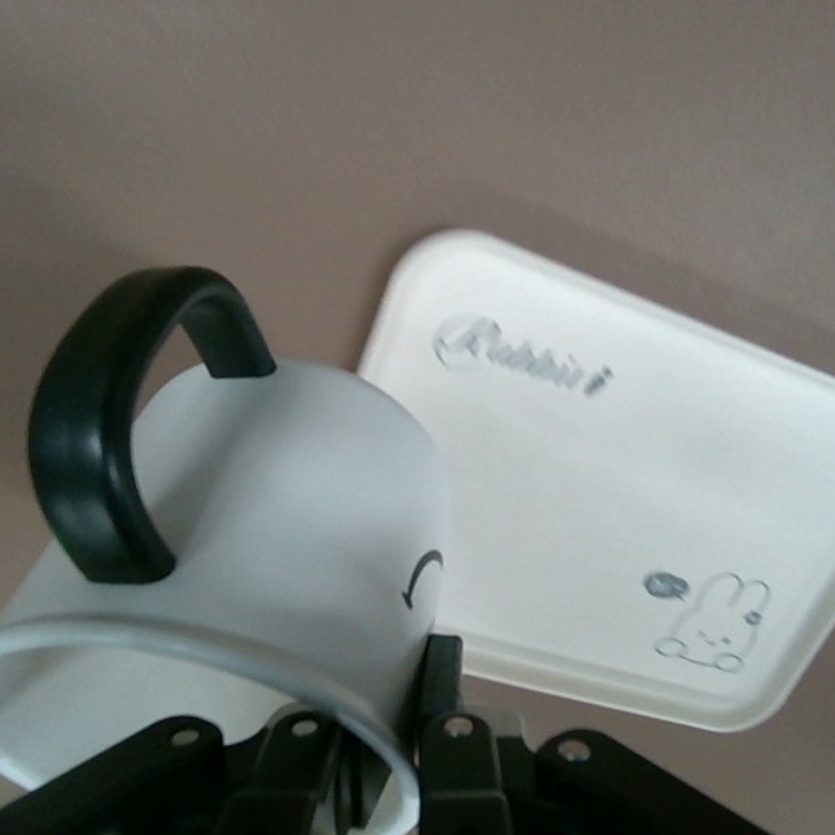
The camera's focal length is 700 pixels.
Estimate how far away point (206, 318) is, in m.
0.133
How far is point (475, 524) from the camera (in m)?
0.362
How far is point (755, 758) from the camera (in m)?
0.448
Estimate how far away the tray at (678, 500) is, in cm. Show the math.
Real span: about 22.5 cm
Edges: (533, 689), (685, 317)
Span in pixels = sqrt((685 - 533)^2 + (689 - 317)^2) = 402 px
Depth = focal length * real span / span in pixels = 700 * 22.5 / 402 = 39.2 cm
